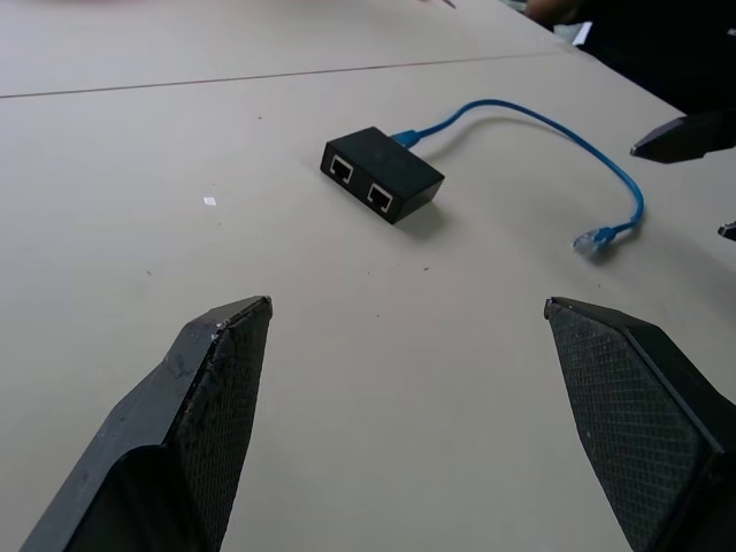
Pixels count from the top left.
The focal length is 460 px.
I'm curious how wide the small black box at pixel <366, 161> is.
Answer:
about 6.2 centimetres
